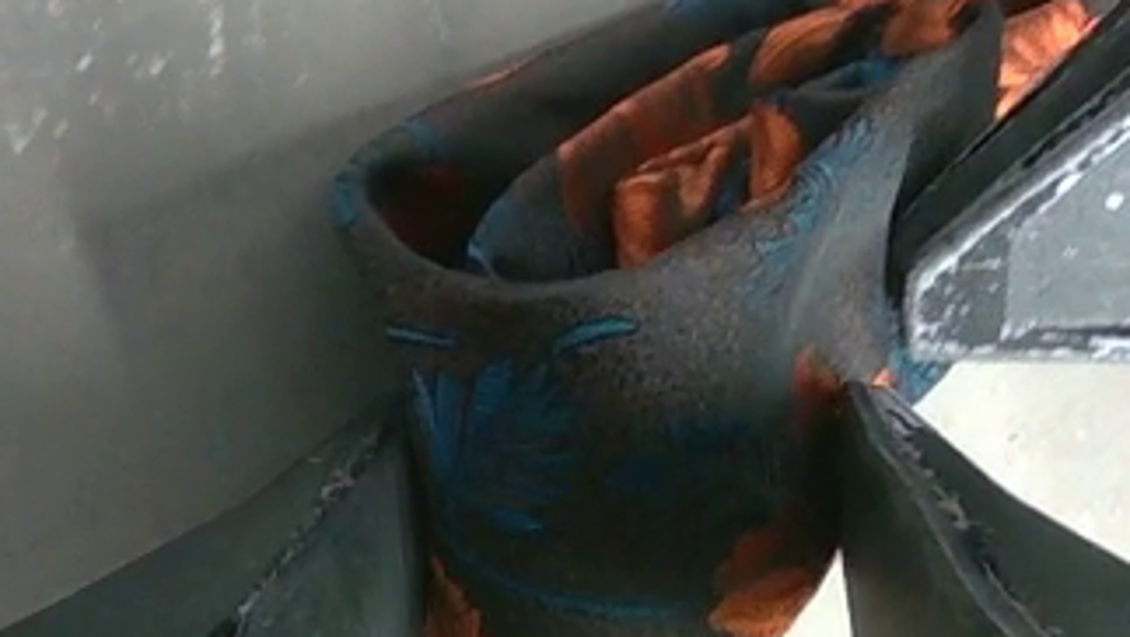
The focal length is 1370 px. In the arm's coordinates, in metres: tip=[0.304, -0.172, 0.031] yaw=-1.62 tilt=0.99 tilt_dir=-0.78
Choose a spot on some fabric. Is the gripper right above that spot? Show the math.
Fabric: pixel (715, 260)
Going straight down, the gripper lands at: (628, 419)
Error right in the image ~ -0.008 m (measured in the arm's xy plane; from this camera angle, the point appears right of the landing spot)
Error up in the image ~ 0.023 m
Image right, in the arm's axes = (cos(yaw), sin(yaw)) = (cos(-1.62), sin(-1.62)) = (-0.049, -0.999)
Image up, in the arm's axes = (-sin(yaw), cos(yaw)) = (0.999, -0.049)
Move = error right * image right + error up * image up = -0.008 * (-0.049, -0.999) + 0.023 * (0.999, -0.049) = (0.023, 0.007) m
Goal = tip + move = (0.304, -0.172) + (0.023, 0.007) = (0.327, -0.165) m
Distance to move = sqrt(0.023**2 + 0.007**2) = 0.024 m
Lined up (within 0.02 m)? 0.024 >= 0.02, so no
